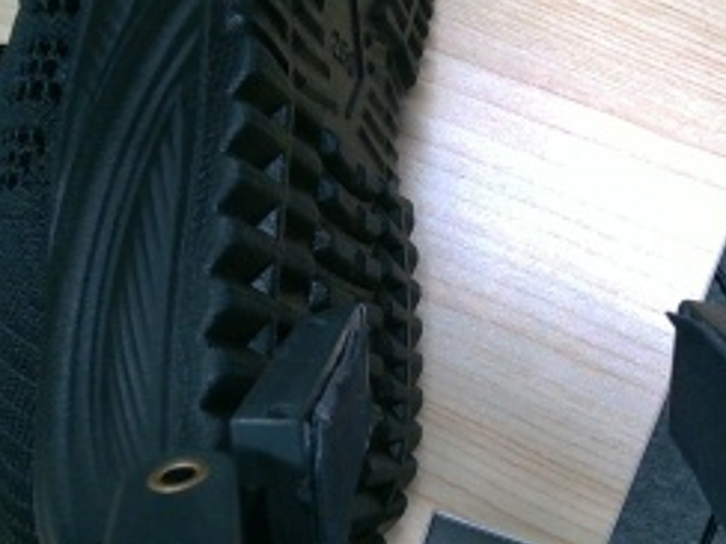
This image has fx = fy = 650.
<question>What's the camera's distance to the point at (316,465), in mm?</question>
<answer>70 millimetres</answer>
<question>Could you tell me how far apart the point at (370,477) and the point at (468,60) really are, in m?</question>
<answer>0.136 metres</answer>
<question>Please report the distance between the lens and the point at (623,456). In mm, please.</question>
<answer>156 millimetres</answer>
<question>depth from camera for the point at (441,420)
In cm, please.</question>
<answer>16.8 centimetres</answer>
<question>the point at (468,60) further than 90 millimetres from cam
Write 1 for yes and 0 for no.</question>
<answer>1</answer>
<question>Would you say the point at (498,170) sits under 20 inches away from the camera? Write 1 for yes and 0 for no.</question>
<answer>1</answer>
